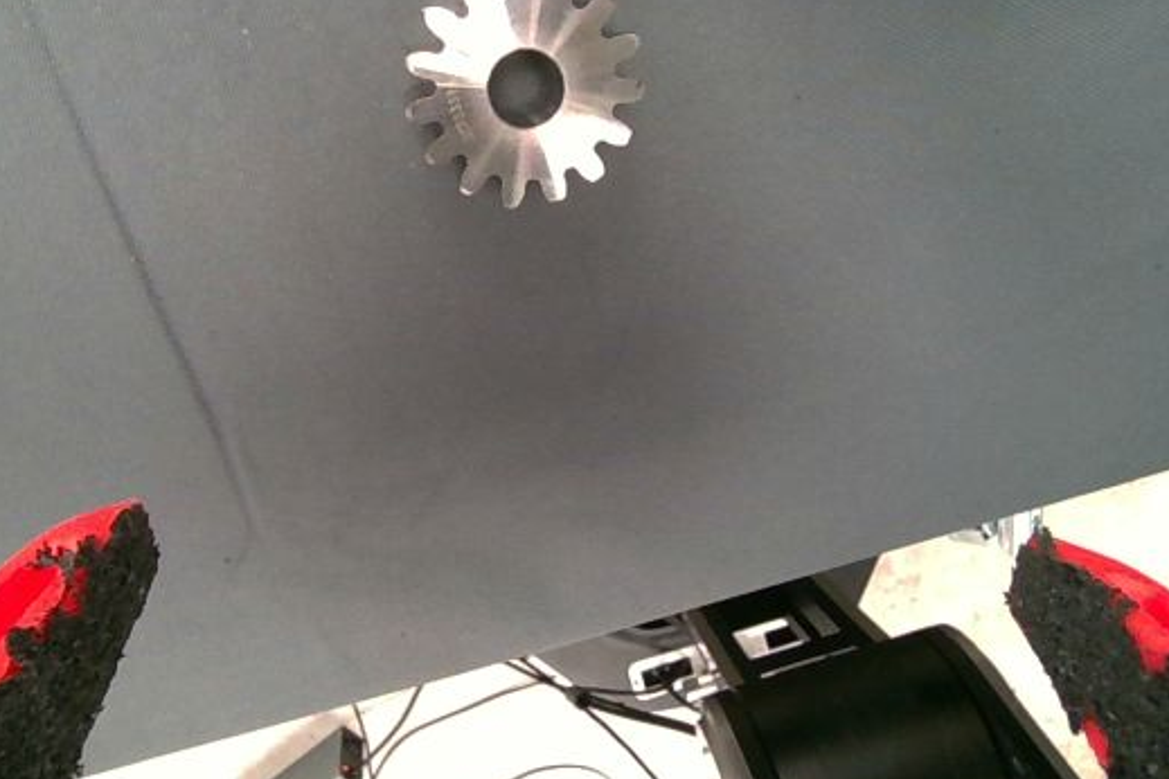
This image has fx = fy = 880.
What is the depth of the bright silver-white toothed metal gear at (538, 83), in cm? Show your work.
Physical span ≈ 4.5 cm
Edge pixels: (431, 83), (638, 83)
Span in pixels = 638 − 431 = 207 px
Depth = focal length × physical span ÷ span in pixels = 880 × 4.5 ÷ 207 = 19.1 cm
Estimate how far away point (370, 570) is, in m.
0.270
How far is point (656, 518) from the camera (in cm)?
27.4
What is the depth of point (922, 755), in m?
0.523
